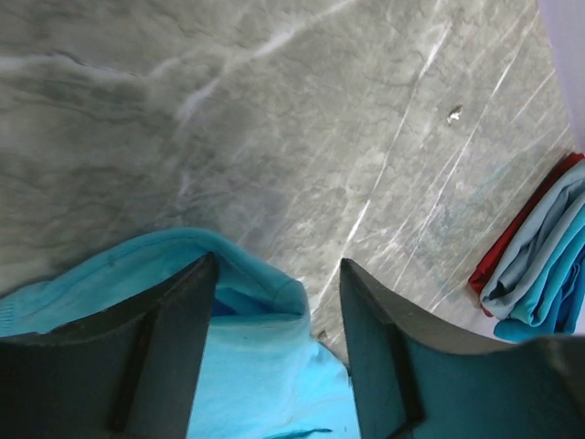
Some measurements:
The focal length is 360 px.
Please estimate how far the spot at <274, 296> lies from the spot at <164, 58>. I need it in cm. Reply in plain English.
9.7 cm
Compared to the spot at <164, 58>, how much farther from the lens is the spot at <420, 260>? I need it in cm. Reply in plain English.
About 23.2 cm.
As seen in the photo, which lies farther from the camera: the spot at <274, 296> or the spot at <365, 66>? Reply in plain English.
The spot at <365, 66> is the farther one.
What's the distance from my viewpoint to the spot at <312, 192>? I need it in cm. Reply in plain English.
19.6 cm or so.
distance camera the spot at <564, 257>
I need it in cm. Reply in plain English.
Close to 46.2 cm.
